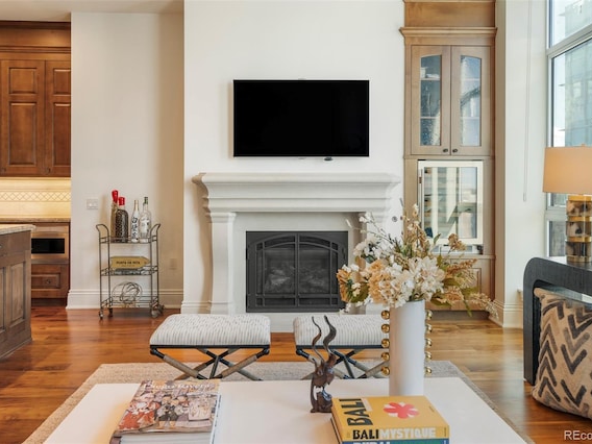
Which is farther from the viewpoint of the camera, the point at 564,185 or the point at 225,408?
the point at 564,185

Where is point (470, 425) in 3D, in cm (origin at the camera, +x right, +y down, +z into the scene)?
(50, 59, 157)

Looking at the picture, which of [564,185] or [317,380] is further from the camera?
[564,185]

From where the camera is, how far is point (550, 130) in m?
4.55

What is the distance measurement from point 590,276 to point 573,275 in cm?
15

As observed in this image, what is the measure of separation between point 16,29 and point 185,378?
443 cm

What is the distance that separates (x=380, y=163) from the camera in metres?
4.82

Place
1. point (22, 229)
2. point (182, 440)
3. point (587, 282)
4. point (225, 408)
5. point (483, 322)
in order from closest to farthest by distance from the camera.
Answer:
point (182, 440), point (225, 408), point (587, 282), point (22, 229), point (483, 322)

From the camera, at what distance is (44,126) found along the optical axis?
5.55m

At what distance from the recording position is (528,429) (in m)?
2.59

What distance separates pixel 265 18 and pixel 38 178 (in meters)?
3.06

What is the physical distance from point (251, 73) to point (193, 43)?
0.57 metres

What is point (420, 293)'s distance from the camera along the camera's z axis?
1659 mm

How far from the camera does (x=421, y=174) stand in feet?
15.9

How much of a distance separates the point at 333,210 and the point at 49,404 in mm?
2608

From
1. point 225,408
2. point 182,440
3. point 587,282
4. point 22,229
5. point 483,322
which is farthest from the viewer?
point 483,322

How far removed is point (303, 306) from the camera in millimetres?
4773

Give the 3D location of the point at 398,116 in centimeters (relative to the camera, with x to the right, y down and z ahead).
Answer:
(91, -94, 483)

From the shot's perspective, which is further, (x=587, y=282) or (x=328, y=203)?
(x=328, y=203)

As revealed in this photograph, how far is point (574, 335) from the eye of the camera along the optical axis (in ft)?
8.75

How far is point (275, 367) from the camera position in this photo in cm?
355

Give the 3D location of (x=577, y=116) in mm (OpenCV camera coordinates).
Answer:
(2138, -802, 4132)

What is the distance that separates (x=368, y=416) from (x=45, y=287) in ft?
15.8
